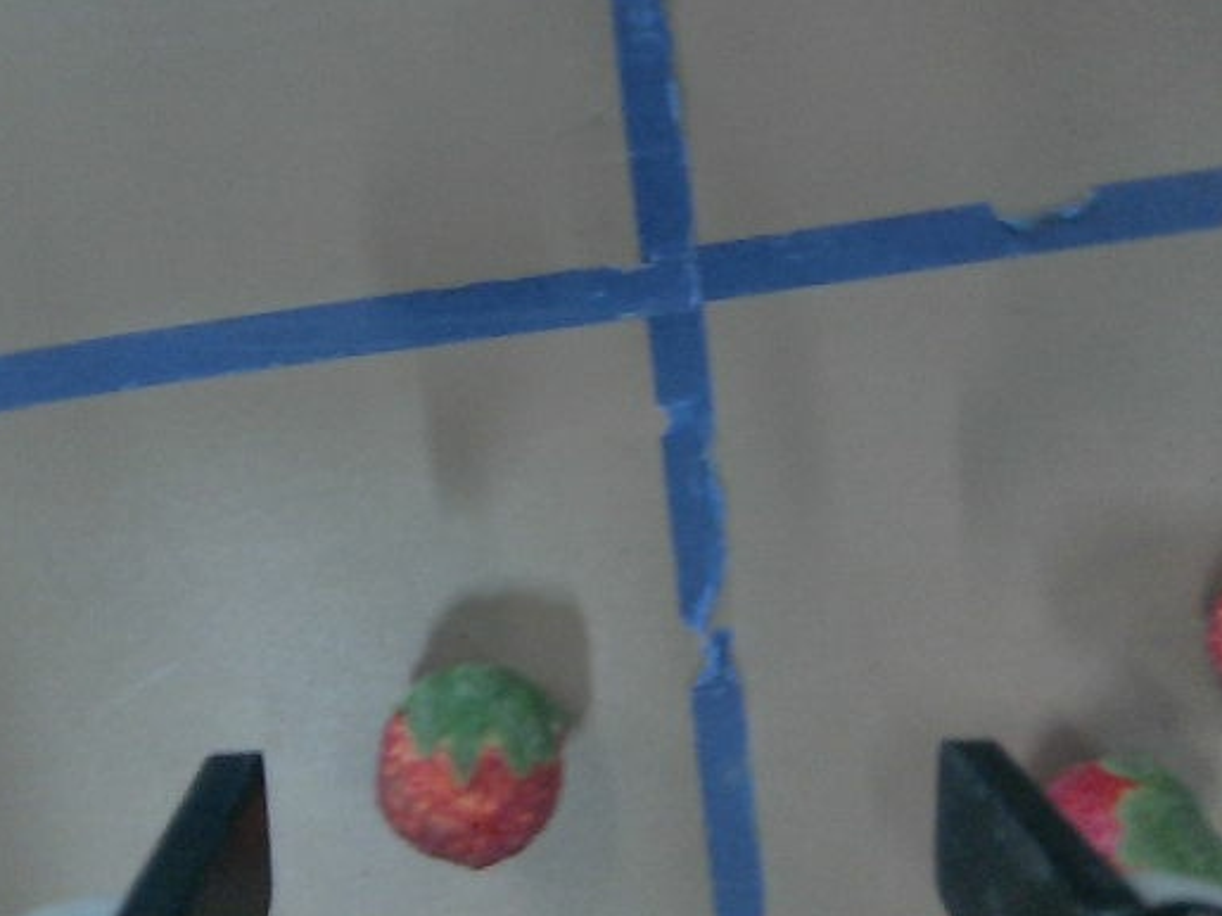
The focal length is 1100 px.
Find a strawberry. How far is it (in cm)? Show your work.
Pixel: (468, 781)
Endpoints: (446, 861), (494, 667)
Apparent size = √((494 - 446)² + (861 - 667)²) = 200 px
True size ≈ 3.1 cm
Distance from the camera = focal length · true size / apparent size = 1100 · 3.1 / 200 = 17.1 cm
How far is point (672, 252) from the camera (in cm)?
18.7
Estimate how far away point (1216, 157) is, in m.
0.180
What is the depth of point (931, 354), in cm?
18.7
